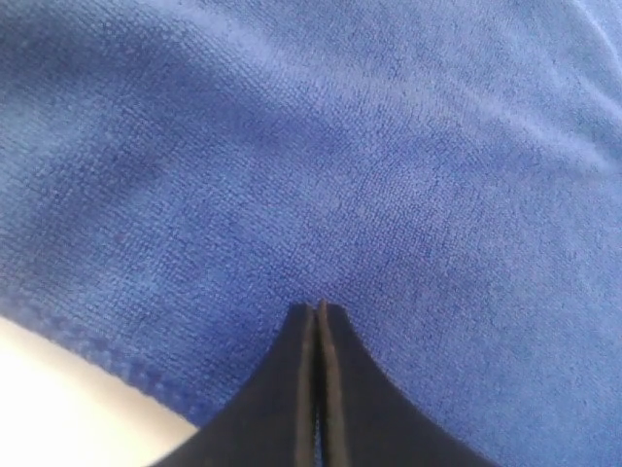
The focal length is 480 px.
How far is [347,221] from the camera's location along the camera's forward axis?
0.136 meters

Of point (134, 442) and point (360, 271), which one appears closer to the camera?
point (134, 442)

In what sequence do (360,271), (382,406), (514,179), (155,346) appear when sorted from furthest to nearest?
(514,179)
(360,271)
(155,346)
(382,406)

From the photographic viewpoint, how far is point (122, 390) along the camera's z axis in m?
0.115

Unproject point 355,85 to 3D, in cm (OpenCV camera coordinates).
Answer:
(1.4, -3.8, 14.3)

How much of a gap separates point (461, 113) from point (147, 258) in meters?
0.107

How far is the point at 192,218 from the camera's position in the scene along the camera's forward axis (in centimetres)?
12.0

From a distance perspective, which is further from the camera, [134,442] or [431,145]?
[431,145]

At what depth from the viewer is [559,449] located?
153mm

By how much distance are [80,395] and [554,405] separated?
5.51 inches

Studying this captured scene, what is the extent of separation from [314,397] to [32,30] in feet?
0.333

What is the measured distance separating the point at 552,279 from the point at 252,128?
4.45 inches

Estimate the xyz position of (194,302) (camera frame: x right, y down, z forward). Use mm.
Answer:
(-28, 22, 116)

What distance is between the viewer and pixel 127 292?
0.111m

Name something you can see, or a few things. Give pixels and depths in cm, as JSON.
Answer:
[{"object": "blue towel", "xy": [389, 165], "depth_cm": 14.4}]

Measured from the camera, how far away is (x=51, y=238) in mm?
108

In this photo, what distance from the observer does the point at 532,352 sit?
155mm

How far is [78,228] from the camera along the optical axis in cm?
11.0
